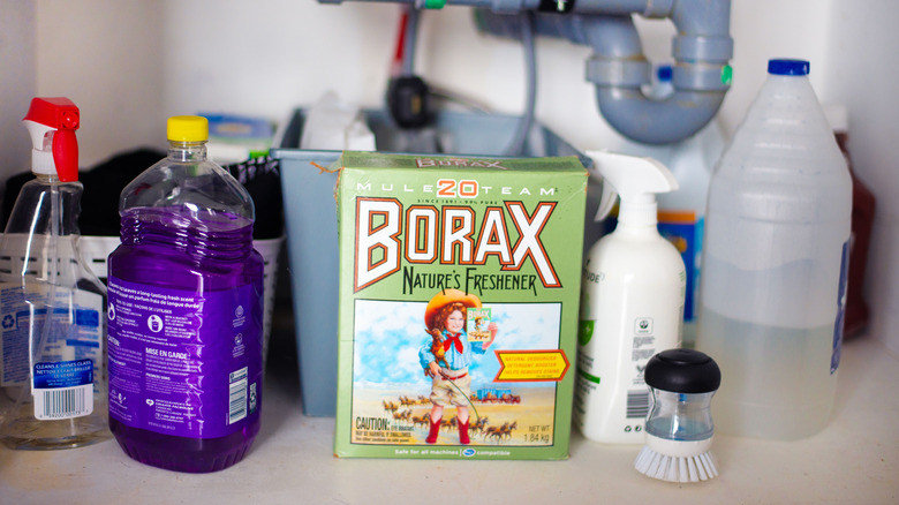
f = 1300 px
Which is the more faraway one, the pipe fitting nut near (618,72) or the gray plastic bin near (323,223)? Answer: the pipe fitting nut
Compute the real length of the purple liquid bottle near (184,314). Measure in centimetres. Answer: around 25.7 centimeters
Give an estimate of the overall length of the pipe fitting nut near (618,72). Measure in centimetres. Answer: around 5.8 centimeters
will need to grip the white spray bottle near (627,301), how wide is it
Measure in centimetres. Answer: around 7.9 centimeters
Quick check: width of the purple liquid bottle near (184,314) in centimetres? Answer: around 11.1 centimeters
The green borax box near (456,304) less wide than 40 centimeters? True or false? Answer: true
